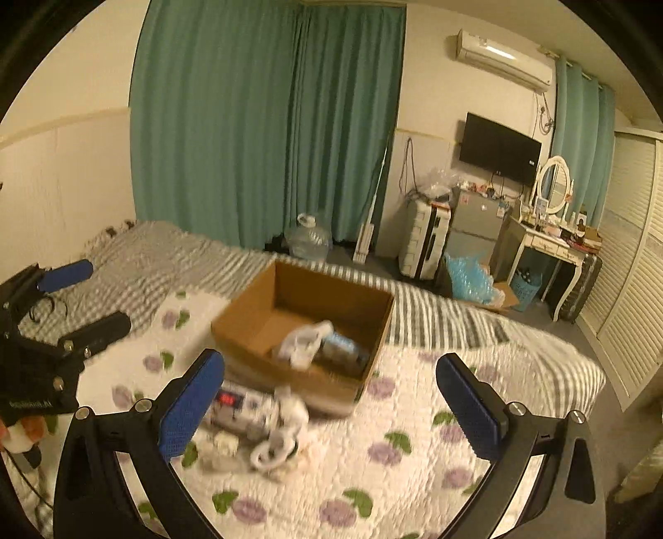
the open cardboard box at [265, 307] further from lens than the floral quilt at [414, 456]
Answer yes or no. yes
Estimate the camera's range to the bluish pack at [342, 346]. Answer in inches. 14.8in
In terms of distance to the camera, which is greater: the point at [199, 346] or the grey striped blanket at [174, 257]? the grey striped blanket at [174, 257]
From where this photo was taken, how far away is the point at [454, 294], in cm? 143.5cm
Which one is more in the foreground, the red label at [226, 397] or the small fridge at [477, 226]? the red label
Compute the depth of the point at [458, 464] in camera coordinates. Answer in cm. 25.6cm
